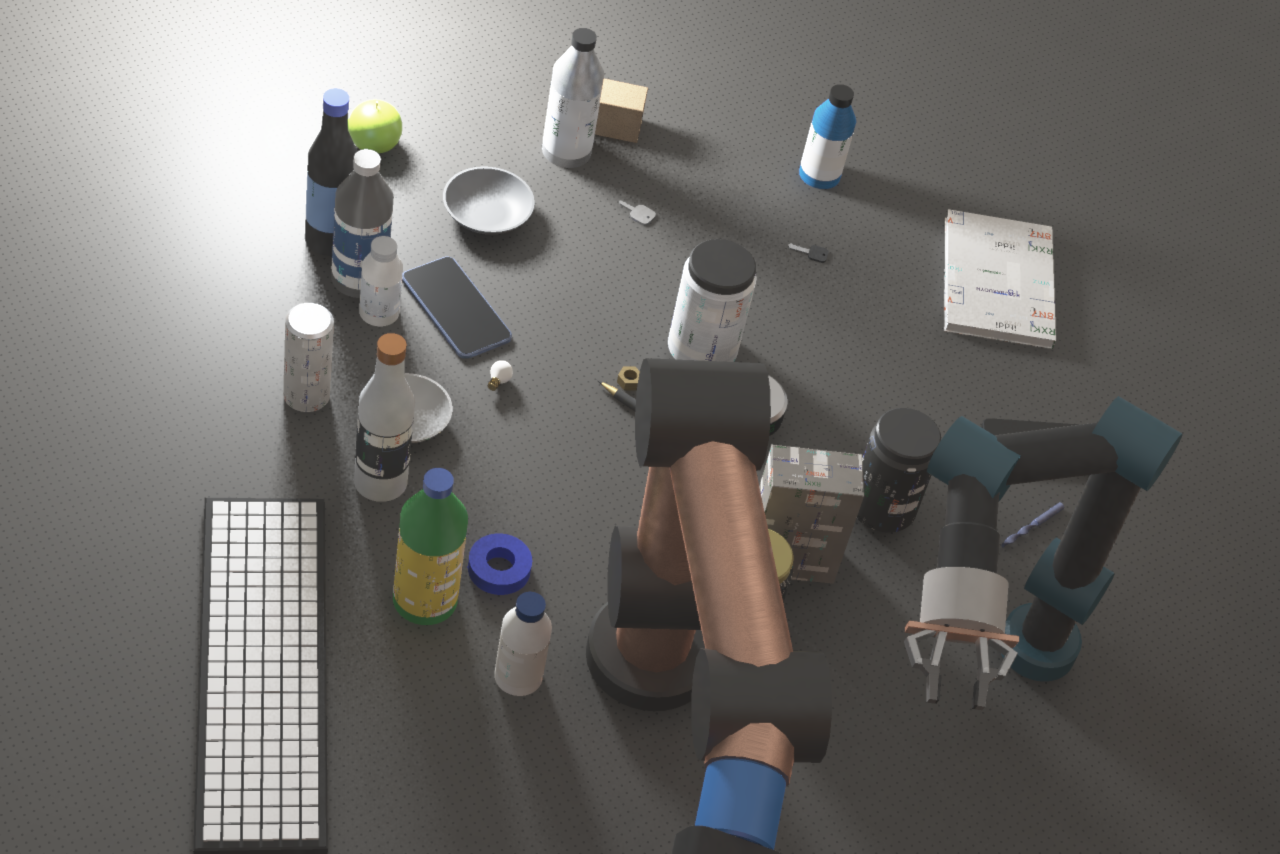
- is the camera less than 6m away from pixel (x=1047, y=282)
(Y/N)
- Y.
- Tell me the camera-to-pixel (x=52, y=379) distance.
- 2.59m.
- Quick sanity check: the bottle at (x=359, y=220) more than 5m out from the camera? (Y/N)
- N.
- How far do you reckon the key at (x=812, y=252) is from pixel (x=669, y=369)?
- 0.77m.
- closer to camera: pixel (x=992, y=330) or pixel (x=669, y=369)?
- Pixel (x=669, y=369).
